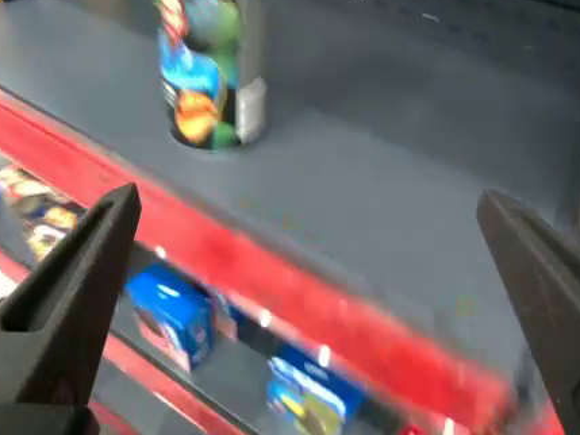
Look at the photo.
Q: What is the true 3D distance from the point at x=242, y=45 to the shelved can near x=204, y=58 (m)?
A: I'd say 0.022m.
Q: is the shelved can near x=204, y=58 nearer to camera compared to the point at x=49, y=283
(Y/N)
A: N.
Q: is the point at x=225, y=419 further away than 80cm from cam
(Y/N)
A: N.
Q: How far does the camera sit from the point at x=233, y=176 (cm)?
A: It's about 28.0cm away.
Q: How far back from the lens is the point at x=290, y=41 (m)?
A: Somewhere near 0.389m.
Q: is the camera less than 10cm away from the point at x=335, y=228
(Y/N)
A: N.
